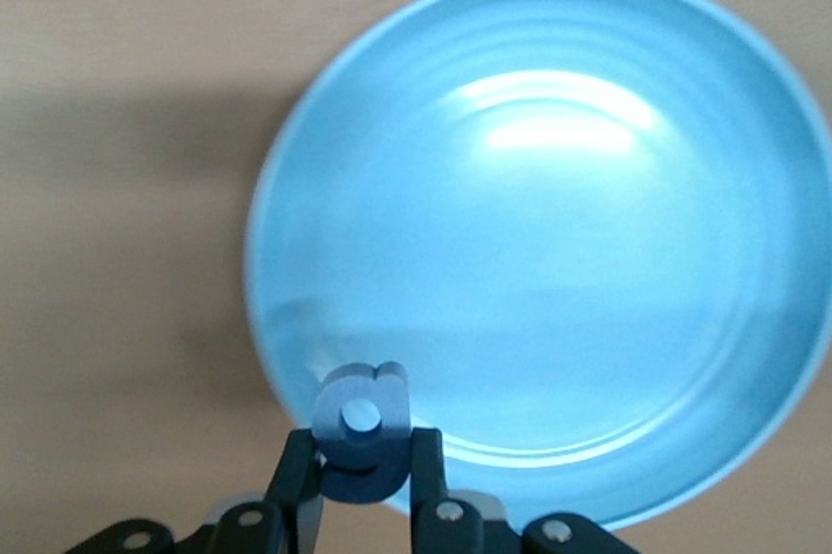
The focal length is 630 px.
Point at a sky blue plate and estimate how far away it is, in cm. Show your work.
Position in the image: (566, 244)
Endpoints: (293, 115), (821, 360)
Span in the image = √((821 - 293)² + (360 - 115)²) = 582 px
Real span ≈ 19.3 cm
Distance = focal length × real span / span in the image = 630 × 19.3 / 582 = 20.9 cm
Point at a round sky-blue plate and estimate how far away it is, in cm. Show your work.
Position in the image: (613, 244)
Endpoints: (293, 115), (821, 360)
Span in the image = √((821 - 293)² + (360 - 115)²) = 582 px
Real span ≈ 19.3 cm
Distance = focal length × real span / span in the image = 630 × 19.3 / 582 = 20.9 cm
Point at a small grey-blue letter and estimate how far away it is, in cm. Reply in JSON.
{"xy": [363, 429], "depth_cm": 14.9}
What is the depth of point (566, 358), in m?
0.233
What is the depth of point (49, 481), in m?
0.248
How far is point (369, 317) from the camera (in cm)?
22.9
